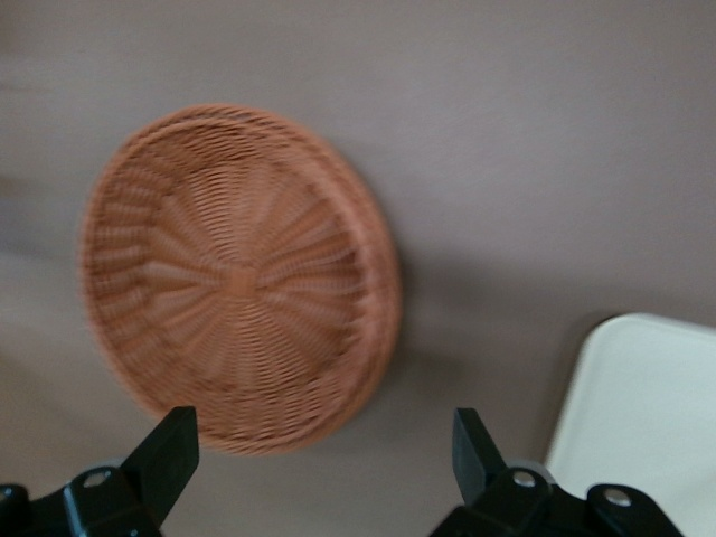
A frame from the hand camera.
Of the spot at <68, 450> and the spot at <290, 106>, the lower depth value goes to the spot at <290, 106>.
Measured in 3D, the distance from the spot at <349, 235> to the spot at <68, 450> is 43.5 cm.
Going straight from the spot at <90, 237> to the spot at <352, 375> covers 26.2 cm.
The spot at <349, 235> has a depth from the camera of 36.5 cm.
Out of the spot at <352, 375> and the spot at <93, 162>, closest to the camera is the spot at <352, 375>.
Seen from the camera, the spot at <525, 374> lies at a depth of 35.8 cm.
